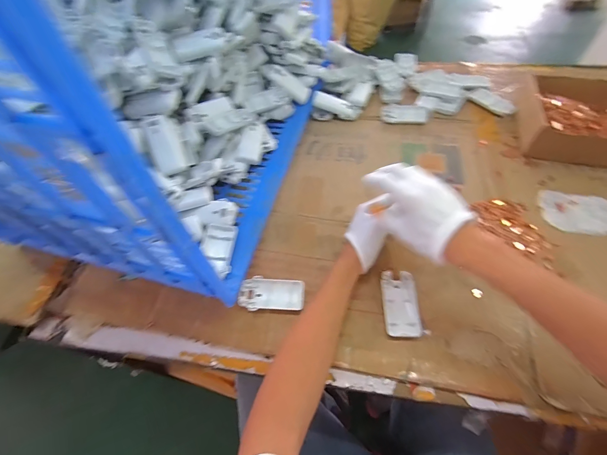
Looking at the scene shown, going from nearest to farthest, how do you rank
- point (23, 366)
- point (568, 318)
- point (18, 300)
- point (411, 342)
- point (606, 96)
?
1. point (568, 318)
2. point (411, 342)
3. point (18, 300)
4. point (606, 96)
5. point (23, 366)

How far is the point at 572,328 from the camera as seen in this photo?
29.4cm

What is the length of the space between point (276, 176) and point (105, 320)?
1.196 feet

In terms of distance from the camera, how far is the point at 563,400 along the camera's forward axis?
1.176 feet

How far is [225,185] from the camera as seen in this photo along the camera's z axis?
53.1cm

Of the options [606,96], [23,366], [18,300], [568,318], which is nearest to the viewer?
[568,318]

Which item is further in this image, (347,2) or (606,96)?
(347,2)

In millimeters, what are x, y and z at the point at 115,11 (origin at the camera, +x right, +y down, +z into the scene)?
(-301, -347, 470)

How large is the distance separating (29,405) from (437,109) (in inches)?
72.89

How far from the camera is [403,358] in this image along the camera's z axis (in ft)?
1.308

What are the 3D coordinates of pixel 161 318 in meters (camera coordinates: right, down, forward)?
(-0.214, 0.138, 0.442)

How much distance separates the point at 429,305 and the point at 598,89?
57.3cm

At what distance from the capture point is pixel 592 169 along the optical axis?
52.5 centimetres

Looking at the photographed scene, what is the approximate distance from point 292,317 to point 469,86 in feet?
2.064

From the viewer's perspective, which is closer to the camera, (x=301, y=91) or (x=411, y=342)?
(x=411, y=342)

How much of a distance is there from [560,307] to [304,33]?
639 millimetres

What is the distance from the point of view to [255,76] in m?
0.606

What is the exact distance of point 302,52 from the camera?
0.638m

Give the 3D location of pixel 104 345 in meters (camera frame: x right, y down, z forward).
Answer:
(-0.293, 0.174, 0.432)

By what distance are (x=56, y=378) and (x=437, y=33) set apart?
275.0 cm

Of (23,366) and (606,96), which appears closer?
(606,96)

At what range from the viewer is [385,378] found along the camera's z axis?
1.288 ft

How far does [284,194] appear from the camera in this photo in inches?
21.46
